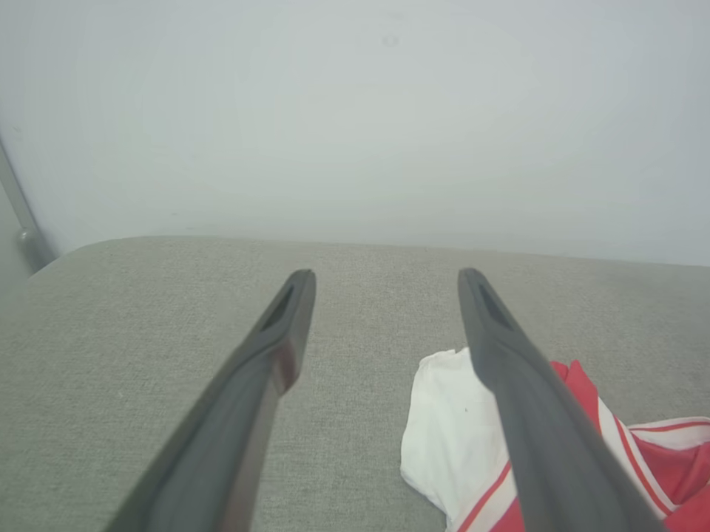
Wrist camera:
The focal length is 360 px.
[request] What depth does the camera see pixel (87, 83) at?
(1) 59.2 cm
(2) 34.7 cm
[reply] (1) 59.2 cm
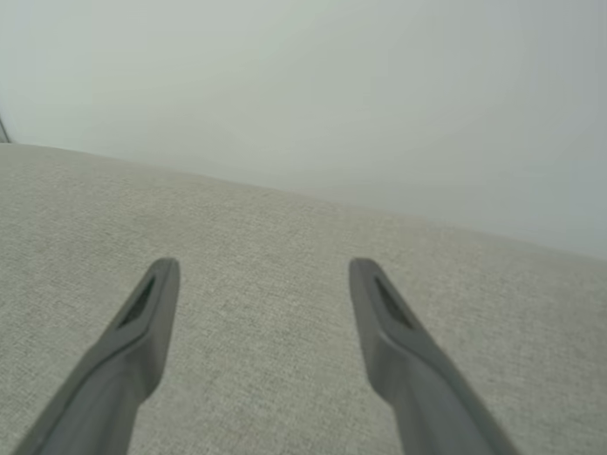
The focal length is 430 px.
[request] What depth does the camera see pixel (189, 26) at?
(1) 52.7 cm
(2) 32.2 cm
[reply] (1) 52.7 cm
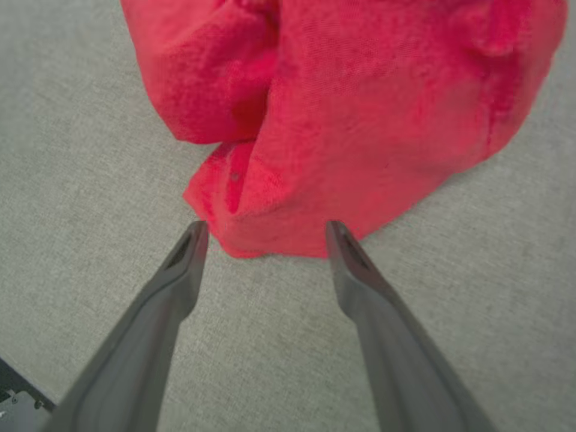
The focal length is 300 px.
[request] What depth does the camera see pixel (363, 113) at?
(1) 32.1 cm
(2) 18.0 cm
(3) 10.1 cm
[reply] (3) 10.1 cm
